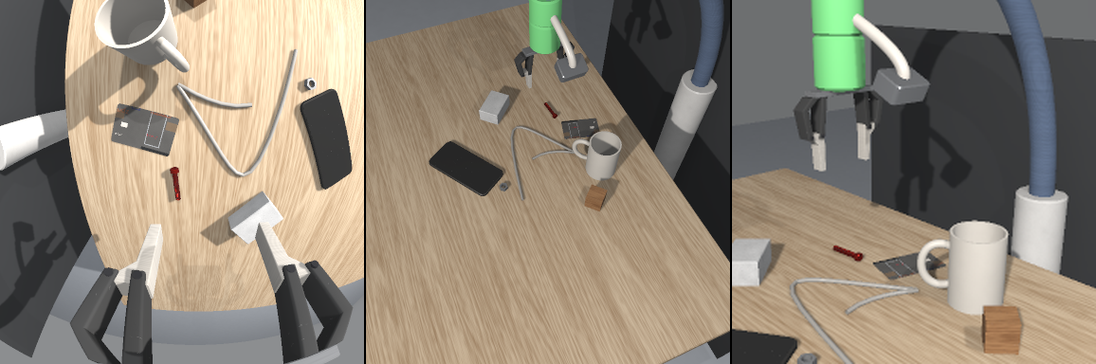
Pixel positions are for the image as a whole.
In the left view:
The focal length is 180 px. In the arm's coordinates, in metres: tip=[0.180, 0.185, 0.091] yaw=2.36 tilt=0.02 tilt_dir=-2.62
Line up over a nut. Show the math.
Nut: pixel (312, 81)
Going straight down, the gripper lands at: (201, 159)
Error right in the picture: about 0.155 m
Error up in the picture: about 0.122 m
Picture right, in the arm's axes = (cos(yaw), sin(yaw)) = (cos(2.36), sin(2.36)) = (-0.710, 0.704)
Picture up, in the arm's axes = (-sin(yaw), cos(yaw)) = (-0.704, -0.710)
Move = error right * picture right + error up * picture up = 0.155 * (-0.710, 0.704) + 0.122 * (-0.704, -0.710) = (-0.196, 0.023) m
New position = tip + move = (0.180, 0.185) + (-0.196, 0.023) = (-0.016, 0.208) m
Length of the move = sqrt((-0.196)^2 + 0.023^2) = 0.197 m
Lined up before moving (within 0.02 m)? 0.197 >= 0.02, so no
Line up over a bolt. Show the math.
Bolt: pixel (175, 182)
Going straight down, the gripper lands at: (201, 159)
Error right in the picture: about -0.035 m
Error up in the picture: about -0.031 m
Picture right, in the arm's axes = (cos(yaw), sin(yaw)) = (cos(2.36), sin(2.36)) = (-0.710, 0.704)
Picture up, in the arm's axes = (-sin(yaw), cos(yaw)) = (-0.704, -0.710)
Move = error right * picture right + error up * picture up = -0.035 * (-0.710, 0.704) + (-0.031) * (-0.704, -0.710) = (0.047, -0.003) m
New position = tip + move = (0.180, 0.185) + (0.047, -0.003) = (0.227, 0.182) m
Length of the move = sqrt(0.047^2 + (-0.003)^2) = 0.047 m
Lined up before moving (within 0.02 m)? 0.047 >= 0.02, so no
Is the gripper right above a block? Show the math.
Block: pixel (253, 215)
Going straight down, the gripper lands at: (201, 159)
Error right in the picture: about 0.074 m
Error up in the picture: about -0.073 m
Picture right, in the arm's axes = (cos(yaw), sin(yaw)) = (cos(2.36), sin(2.36)) = (-0.710, 0.704)
Picture up, in the arm's axes = (-sin(yaw), cos(yaw)) = (-0.704, -0.710)
Move = error right * picture right + error up * picture up = 0.074 * (-0.710, 0.704) + (-0.073) * (-0.704, -0.710) = (-0.001, 0.104) m
New position = tip + move = (0.180, 0.185) + (-0.001, 0.104) = (0.179, 0.289) m
Length of the move = sqrt((-0.001)^2 + 0.104^2) = 0.104 m
Lined up (within 0.02 m)? 0.104 >= 0.02, so no
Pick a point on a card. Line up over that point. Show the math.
Card: pixel (144, 129)
Going straight down, the gripper lands at: (201, 159)
Error right in the picture: about -0.075 m
Error up in the picture: about 0.043 m
Picture right, in the arm's axes = (cos(yaw), sin(yaw)) = (cos(2.36), sin(2.36)) = (-0.710, 0.704)
Picture up, in the arm's axes = (-sin(yaw), cos(yaw)) = (-0.704, -0.710)
Move = error right * picture right + error up * picture up = -0.075 * (-0.710, 0.704) + 0.043 * (-0.704, -0.710) = (0.023, -0.083) m
New position = tip + move = (0.180, 0.185) + (0.023, -0.083) = (0.203, 0.102) m
Length of the move = sqrt(0.023^2 + (-0.083)^2) = 0.086 m
Lined up before moving (within 0.02 m)? 0.086 >= 0.02, so no
